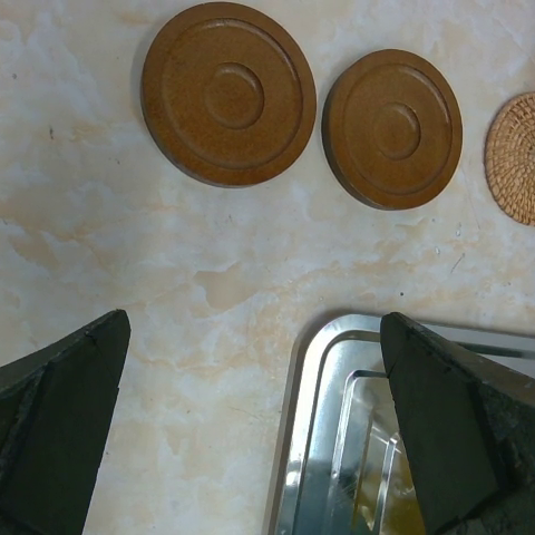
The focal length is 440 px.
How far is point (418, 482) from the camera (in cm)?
11.5
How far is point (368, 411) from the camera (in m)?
0.32
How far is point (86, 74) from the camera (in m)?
0.25
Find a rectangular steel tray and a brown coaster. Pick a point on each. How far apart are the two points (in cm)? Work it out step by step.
Rectangular steel tray: at (341, 482), depth ≈ 31.1 cm
Brown coaster: at (230, 89), depth ≈ 26.5 cm
Gap in the image plane ≈ 27.4 cm
Depth gap = 31.1 - 26.5 = 4.6 cm
Total distance = sqrt(gap in the image plane^2 + depth gap^2) = sqrt(27.4^2 + 4.6^2) = 27.8 cm
